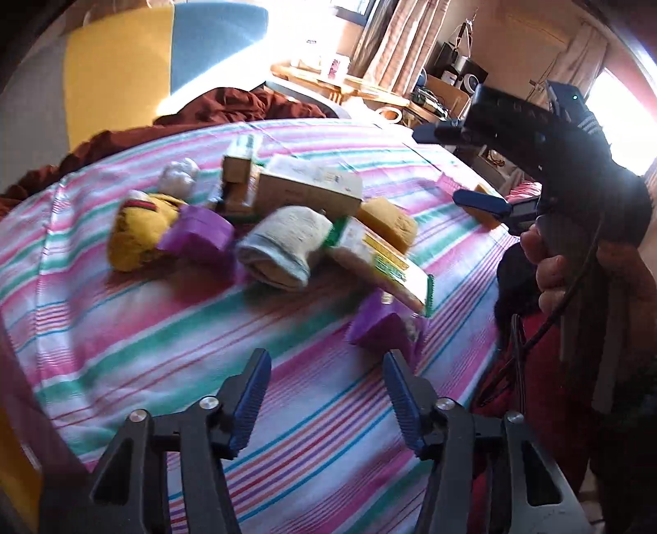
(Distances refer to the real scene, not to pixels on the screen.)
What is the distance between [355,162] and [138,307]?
36.9 centimetres

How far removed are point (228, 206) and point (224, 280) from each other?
0.077 metres

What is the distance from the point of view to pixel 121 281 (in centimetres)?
15.7

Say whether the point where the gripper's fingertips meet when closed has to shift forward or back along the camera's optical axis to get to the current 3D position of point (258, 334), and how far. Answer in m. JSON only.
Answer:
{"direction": "forward", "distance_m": 0.040}

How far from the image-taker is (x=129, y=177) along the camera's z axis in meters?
0.225

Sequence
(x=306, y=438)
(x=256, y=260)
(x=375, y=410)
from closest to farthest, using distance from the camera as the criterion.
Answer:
(x=306, y=438), (x=375, y=410), (x=256, y=260)

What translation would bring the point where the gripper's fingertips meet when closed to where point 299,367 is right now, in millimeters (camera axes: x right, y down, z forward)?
(-19, 20, 34)

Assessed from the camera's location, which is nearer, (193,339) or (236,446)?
(236,446)

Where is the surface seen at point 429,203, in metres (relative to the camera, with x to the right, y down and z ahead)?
(0.163, -0.132, 0.362)

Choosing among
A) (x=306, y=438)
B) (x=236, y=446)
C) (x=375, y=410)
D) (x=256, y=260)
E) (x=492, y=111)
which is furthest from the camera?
(x=256, y=260)

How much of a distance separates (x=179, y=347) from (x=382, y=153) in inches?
18.48

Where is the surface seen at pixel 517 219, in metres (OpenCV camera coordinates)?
(0.169, -0.060, 0.171)

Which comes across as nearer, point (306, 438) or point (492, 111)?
point (492, 111)

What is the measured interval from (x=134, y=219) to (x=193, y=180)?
0.086m

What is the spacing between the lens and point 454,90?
1.394 metres

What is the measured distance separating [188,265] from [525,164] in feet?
0.843

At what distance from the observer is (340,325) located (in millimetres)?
193

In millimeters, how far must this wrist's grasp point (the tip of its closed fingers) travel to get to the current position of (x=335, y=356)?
49

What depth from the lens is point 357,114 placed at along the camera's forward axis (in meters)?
0.932

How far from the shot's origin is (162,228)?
0.158 meters

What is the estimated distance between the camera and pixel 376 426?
0.152 m

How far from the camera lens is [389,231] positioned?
0.756ft

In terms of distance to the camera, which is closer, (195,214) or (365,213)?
(195,214)

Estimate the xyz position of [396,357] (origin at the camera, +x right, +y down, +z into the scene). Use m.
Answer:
(0.031, 0.032, 0.108)

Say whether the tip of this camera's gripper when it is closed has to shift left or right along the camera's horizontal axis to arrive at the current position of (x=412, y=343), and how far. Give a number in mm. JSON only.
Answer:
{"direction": "right", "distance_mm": 61}

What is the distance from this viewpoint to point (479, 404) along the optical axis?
173mm

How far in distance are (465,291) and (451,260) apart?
0.047m
